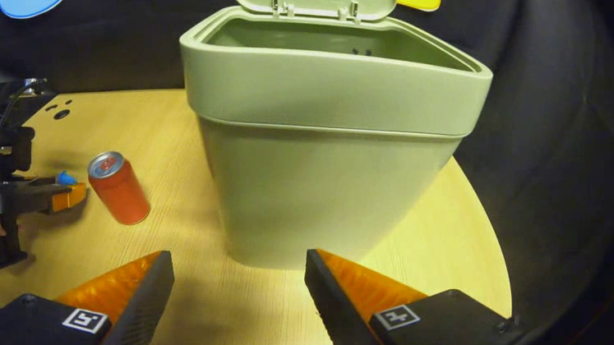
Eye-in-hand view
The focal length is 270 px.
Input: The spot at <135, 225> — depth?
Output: The distance from the camera to the spot at <135, 225> is 319 millimeters.
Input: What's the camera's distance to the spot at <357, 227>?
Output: The distance between the lens and the spot at <357, 227> is 220 millimeters.
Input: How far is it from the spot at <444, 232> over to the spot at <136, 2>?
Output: Straight-line distance, the spot at <444, 232> to the spot at <136, 2>: 720 millimeters.
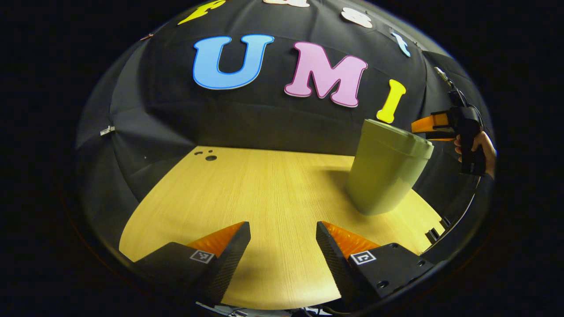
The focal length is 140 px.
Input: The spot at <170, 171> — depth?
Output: The distance from the camera to the spot at <170, 171> is 429 millimeters.
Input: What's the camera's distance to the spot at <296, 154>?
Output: The distance between the lens and the spot at <296, 154> is 733 millimeters.
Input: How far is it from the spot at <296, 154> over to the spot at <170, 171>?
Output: Straight-line distance, the spot at <296, 154> to the spot at <170, 171>: 603 millimeters.
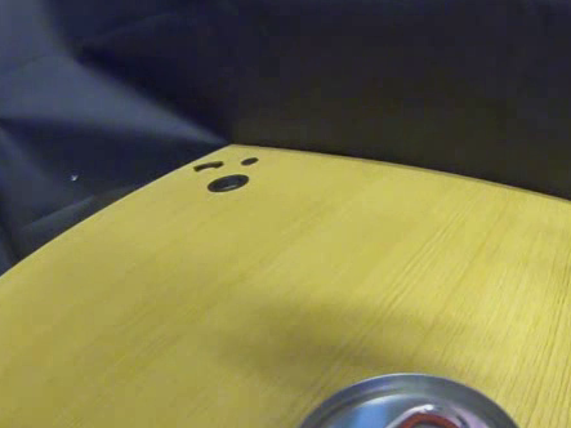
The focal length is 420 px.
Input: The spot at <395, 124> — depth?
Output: The distance from the camera to the spot at <395, 124> is 458 millimeters.
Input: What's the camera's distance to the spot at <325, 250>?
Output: The distance between the lens and the spot at <325, 250> is 358 millimeters.
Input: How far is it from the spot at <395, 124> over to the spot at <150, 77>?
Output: Straight-line distance, the spot at <395, 124> to the spot at <150, 77>: 406 millimeters.
